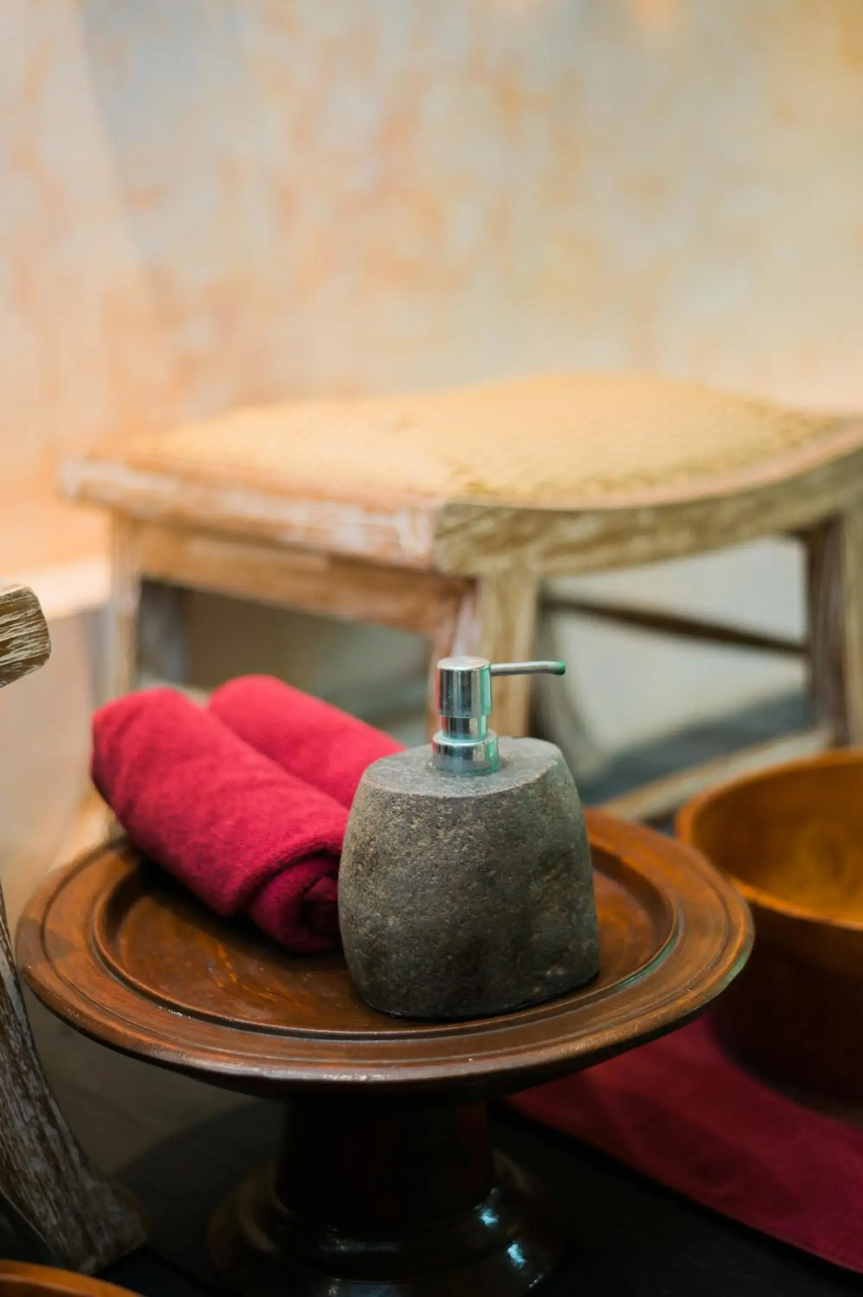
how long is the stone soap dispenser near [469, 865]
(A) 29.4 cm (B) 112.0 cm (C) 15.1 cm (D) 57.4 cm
(C)
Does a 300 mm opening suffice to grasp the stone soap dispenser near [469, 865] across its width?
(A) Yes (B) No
(A)
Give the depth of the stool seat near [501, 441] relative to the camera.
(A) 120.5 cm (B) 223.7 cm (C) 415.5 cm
(A)
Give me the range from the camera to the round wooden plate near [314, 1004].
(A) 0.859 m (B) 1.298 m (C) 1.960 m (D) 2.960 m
(A)
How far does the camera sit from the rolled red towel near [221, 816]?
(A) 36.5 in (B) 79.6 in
(A)
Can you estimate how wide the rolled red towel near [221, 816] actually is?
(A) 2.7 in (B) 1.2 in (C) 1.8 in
(A)
